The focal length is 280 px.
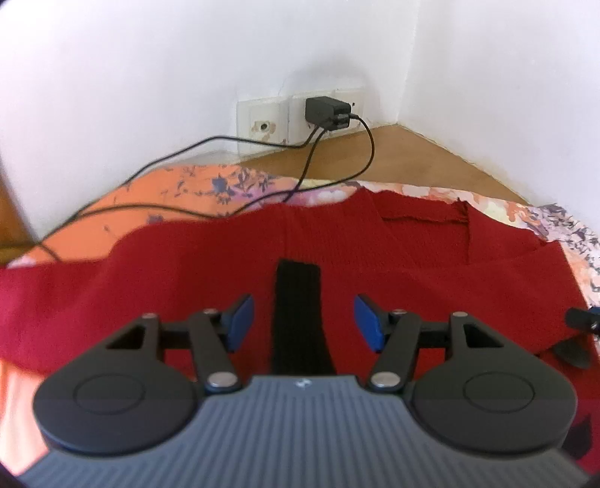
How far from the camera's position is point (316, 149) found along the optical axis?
477 millimetres

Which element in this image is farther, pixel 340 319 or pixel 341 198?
pixel 341 198

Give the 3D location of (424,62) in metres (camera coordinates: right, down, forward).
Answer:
(0.271, -0.386, 0.506)

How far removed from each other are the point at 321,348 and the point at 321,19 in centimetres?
45.2

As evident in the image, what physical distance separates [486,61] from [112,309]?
70.1 cm

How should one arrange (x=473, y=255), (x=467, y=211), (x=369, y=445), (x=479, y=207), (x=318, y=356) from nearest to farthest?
(x=369, y=445) → (x=318, y=356) → (x=473, y=255) → (x=467, y=211) → (x=479, y=207)

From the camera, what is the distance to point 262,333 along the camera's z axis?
8.02 inches

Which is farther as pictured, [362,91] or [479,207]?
[362,91]

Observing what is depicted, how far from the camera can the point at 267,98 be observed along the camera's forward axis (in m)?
0.387

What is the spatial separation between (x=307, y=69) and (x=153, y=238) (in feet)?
1.150

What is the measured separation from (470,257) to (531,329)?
0.379 ft

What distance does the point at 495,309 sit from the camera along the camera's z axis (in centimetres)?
23.5

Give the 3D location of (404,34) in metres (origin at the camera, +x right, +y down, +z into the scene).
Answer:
(0.216, -0.431, 0.467)

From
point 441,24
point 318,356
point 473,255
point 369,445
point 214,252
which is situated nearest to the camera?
point 369,445

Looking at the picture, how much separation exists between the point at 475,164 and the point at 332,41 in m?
0.399

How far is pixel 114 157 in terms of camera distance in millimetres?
284

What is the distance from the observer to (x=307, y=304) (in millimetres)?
219

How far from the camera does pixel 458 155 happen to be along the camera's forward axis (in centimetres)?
55.2

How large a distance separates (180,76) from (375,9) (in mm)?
378

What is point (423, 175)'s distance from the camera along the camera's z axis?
1.514ft

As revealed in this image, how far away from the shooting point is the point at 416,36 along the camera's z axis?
19.05 inches

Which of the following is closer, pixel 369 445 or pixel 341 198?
pixel 369 445

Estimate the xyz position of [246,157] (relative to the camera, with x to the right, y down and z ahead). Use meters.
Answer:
(-0.094, -0.120, 0.427)
